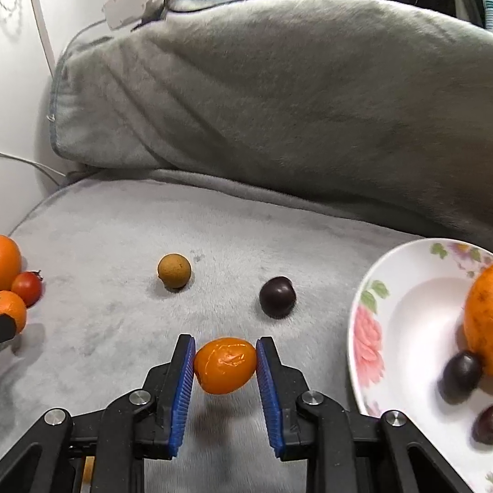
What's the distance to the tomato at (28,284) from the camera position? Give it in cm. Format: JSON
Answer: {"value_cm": 21.3}
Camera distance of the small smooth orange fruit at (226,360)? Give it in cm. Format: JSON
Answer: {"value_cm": 11.0}
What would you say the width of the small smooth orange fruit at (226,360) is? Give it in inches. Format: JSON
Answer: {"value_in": 1.0}
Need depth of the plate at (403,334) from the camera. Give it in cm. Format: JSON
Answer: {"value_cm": 13.9}
